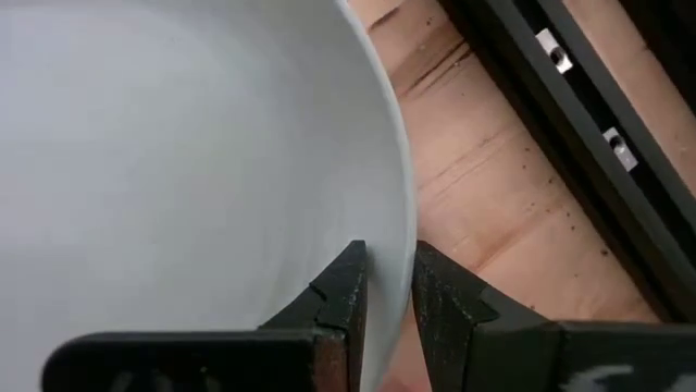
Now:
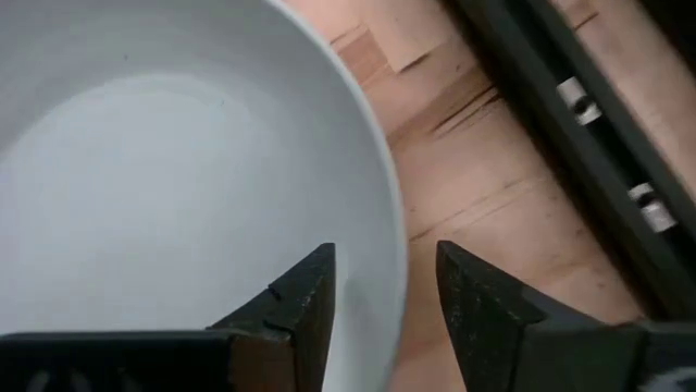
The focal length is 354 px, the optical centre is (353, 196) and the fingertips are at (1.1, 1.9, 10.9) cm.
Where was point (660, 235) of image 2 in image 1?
[629, 174]
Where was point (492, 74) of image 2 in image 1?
[462, 29]
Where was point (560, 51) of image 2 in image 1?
[537, 4]
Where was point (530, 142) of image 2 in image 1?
[503, 96]
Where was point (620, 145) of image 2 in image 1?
[592, 92]
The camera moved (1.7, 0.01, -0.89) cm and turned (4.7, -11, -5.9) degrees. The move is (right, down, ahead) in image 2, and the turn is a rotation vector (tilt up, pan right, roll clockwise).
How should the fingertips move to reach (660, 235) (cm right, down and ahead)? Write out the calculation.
In image 1: (629, 174)
Lens distortion: small
Without the rotation = (629, 174) rotated by (-4.7, 11, 5.9) degrees = (759, 240)
Parallax in x = 759 - 660 = 99 px
Pixels from centre = 759 - 353 = 406 px
Depth = (focal length * move right - pixels from centre * move ahead) / parallax = (354 * 1.7 - 406 * (-0.89)) / 99 = (601.8 - (-361.34)) / 99 = 963.14 / 99 = 9.7 cm
Right of the camera ~ 8.6 cm
Down from the camera ~ 1.1 cm
From the fingertips = (right, down, depth) - fingertips = (8.6, 1.1, 9.7) - (1.1, 1.9, 10.9) = (7.5, -0.8, -1.2) cm
Between the fingers? no
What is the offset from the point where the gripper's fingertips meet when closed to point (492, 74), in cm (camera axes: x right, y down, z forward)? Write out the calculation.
In image 1: (462, 29)
Lens distortion: small
Without the rotation = (462, 29) rotated by (-4.7, 11, 5.9) degrees = (553, 67)
Parallax in x = 553 - 492 = 61 px
Pixels from centre = 553 - 353 = 200 px
Depth = (focal length * move right - pixels from centre * move ahead) / parallax = (354 * 1.7 - 200 * (-0.89)) / 61 = (601.8 - (-178)) / 61 = 779.8 / 61 = 12.8 cm
Right of the camera = (x - centre x) * depth / focal length = (492 - 353) * 12.8 / 354 = 5.0 cm
Down from the camera = (y - centre y) * depth / focal length = (74 - 196) * 12.8 / 354 = -4.4 cm
From the fingertips = (right, down, depth) - fingertips = (5.0, -4.4, 12.8) - (1.1, 1.9, 10.9) = (3.9, -6.3, 1.9) cm
Between the fingers? no
